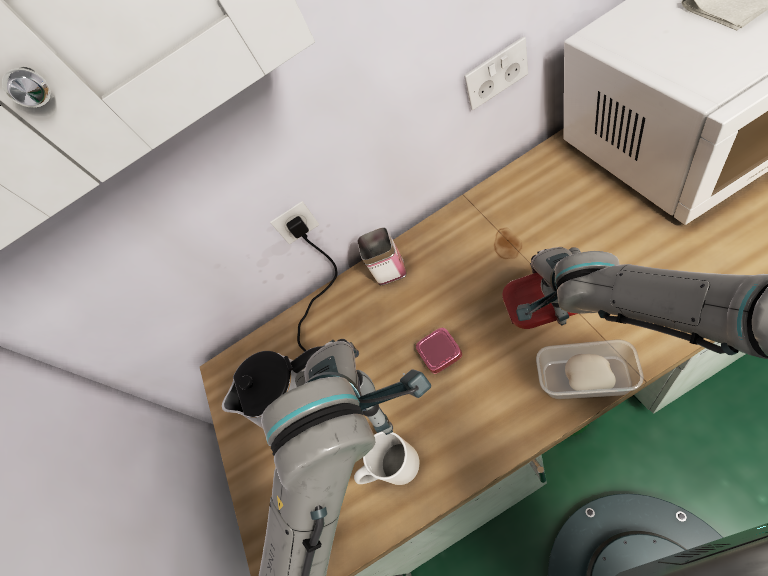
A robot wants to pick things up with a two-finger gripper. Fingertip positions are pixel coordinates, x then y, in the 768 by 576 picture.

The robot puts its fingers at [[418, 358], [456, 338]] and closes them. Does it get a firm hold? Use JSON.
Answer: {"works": true}

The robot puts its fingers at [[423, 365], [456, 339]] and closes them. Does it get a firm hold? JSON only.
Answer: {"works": true}

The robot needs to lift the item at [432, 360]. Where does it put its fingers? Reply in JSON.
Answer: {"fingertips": [[421, 363], [457, 339]]}

